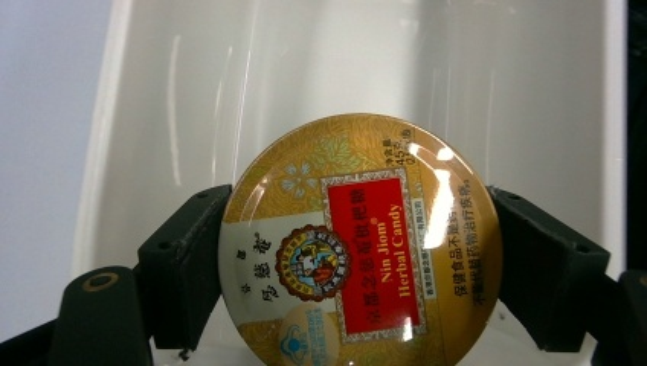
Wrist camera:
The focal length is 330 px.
Seen from the camera, of pixel x=646, y=200 and pixel x=460, y=310 the further one is pixel x=646, y=200.
Along the camera's viewing axis, pixel x=391, y=316 is 7.0 cm out.
In this image, the depth of pixel x=481, y=234 is roughly 7.2 cm.
